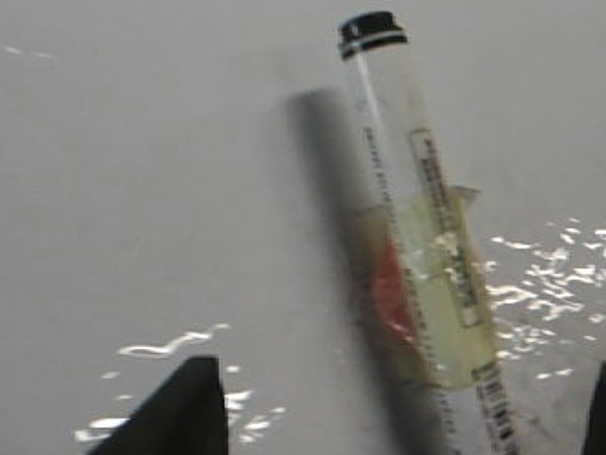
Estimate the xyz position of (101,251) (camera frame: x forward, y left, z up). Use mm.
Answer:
(186, 40, -4)

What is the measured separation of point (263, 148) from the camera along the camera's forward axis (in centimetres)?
20.6

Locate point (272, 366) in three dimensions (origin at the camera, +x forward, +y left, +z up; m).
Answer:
(0.198, 0.006, -0.030)

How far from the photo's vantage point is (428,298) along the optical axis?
0.620 ft

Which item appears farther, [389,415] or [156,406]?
[389,415]

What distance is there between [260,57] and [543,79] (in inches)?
3.48

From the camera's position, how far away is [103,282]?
7.31 inches

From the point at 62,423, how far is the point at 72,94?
64 millimetres

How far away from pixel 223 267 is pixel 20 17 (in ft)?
0.213

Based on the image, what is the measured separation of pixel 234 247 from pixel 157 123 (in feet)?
0.102

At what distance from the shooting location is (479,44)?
241 millimetres

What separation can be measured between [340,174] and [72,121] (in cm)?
6.1

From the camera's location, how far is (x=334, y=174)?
0.698ft

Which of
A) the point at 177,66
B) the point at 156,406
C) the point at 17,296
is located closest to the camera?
the point at 156,406

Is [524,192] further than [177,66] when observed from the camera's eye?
Yes

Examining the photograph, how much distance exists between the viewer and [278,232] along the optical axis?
20.4 centimetres

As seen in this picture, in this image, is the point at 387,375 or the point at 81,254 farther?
the point at 387,375

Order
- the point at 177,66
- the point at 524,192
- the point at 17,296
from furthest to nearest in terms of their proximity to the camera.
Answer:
1. the point at 524,192
2. the point at 177,66
3. the point at 17,296

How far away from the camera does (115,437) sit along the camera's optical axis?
9.2cm

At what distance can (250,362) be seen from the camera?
196 mm

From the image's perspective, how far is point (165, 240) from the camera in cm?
19.2

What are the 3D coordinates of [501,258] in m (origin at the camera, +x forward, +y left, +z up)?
(0.231, -0.051, -0.008)

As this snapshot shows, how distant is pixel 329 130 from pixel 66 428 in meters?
0.086
